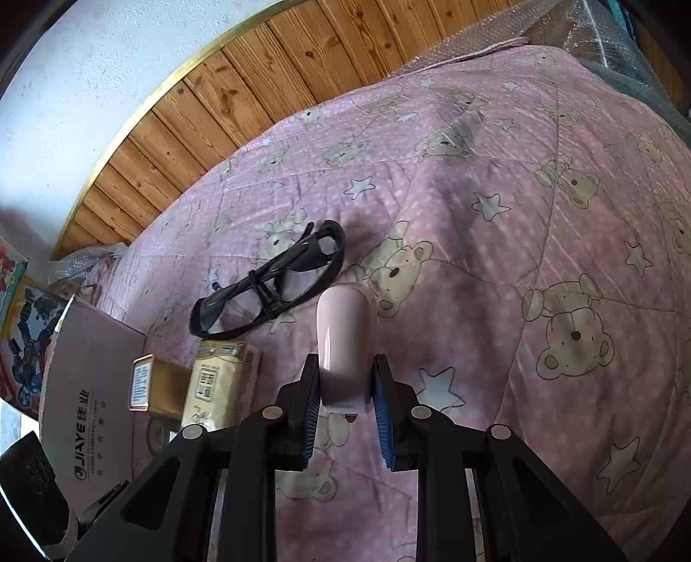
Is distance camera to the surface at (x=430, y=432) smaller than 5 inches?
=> Yes.
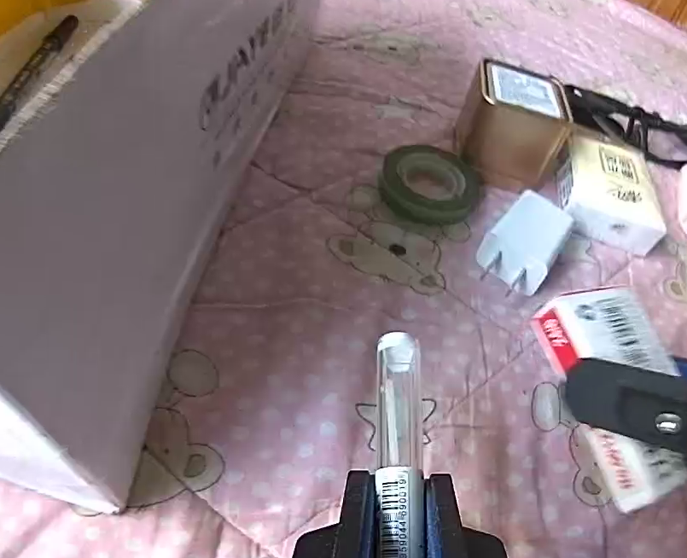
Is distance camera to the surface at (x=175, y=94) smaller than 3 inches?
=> No.
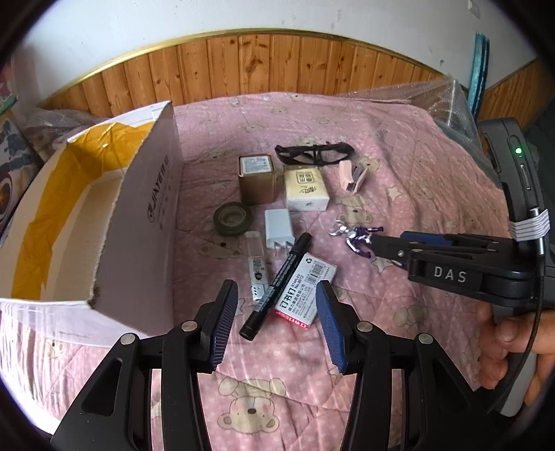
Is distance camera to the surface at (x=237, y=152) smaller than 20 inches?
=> Yes.
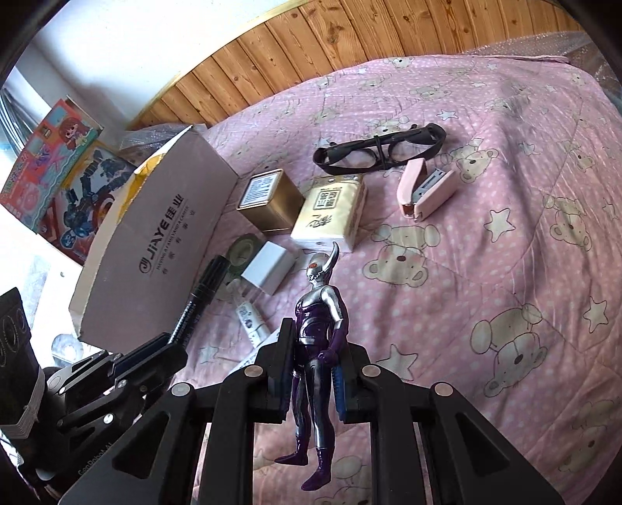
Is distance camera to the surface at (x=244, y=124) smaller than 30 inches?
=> Yes.
